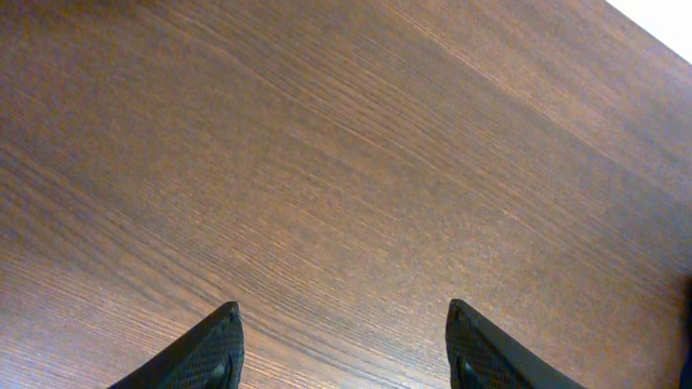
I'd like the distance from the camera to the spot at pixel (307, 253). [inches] 10.1 in
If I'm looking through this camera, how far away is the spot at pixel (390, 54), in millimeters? 288 mm
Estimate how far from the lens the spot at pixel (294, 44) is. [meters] 0.269 m
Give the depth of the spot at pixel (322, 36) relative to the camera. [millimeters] 275 mm
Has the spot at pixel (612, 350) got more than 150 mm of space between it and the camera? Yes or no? Yes
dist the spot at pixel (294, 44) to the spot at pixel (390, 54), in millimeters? 79 mm
